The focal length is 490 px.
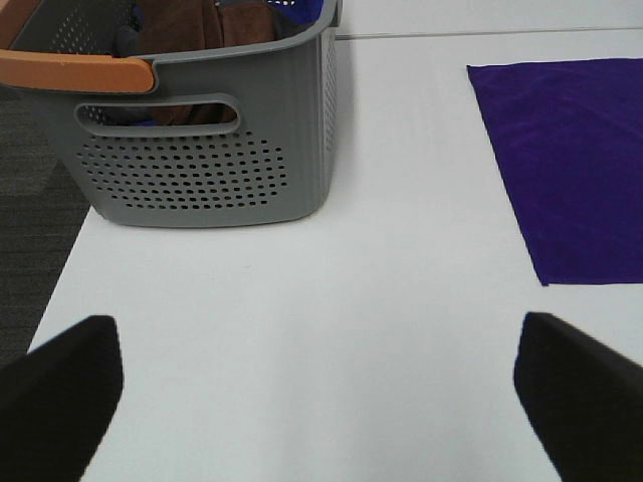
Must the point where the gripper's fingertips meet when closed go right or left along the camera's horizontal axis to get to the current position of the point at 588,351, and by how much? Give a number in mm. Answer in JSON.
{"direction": "right", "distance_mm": 52}

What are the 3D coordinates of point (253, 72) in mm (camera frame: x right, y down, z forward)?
(-45, -99, 336)

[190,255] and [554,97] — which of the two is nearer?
[190,255]

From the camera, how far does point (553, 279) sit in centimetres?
41.5

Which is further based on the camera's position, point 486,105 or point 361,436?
point 486,105

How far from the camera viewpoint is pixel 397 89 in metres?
0.602

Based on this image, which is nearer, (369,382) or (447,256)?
(369,382)

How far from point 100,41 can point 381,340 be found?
1.430 ft

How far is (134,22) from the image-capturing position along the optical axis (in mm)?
608

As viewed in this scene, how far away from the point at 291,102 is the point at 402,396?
0.746ft

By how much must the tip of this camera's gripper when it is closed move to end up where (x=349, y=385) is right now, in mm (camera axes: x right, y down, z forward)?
(22, 91, 246)

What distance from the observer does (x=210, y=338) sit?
400 millimetres

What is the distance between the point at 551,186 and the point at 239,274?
30.9cm

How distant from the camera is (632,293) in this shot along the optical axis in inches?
15.85

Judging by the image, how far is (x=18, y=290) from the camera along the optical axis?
135.0 cm

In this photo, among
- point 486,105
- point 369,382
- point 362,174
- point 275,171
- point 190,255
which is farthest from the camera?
point 486,105

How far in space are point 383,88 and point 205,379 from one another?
39.6cm

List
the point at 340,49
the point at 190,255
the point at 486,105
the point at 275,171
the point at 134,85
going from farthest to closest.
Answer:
the point at 340,49, the point at 486,105, the point at 190,255, the point at 275,171, the point at 134,85

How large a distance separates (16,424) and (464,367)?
33.8 cm

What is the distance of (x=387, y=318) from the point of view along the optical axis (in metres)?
0.401

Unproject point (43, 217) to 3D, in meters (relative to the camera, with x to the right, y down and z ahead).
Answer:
(-0.838, -0.005, 1.520)

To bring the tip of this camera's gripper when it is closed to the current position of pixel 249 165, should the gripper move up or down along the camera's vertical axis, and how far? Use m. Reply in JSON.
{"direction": "up", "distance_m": 0.076}

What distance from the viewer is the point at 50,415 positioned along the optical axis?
9.1cm

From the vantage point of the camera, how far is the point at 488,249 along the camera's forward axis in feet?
1.442

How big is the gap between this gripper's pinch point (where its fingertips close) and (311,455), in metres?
0.252

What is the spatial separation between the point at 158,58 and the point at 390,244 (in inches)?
9.69

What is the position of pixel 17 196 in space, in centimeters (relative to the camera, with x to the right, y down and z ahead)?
(-95.8, -7.2, 158.8)
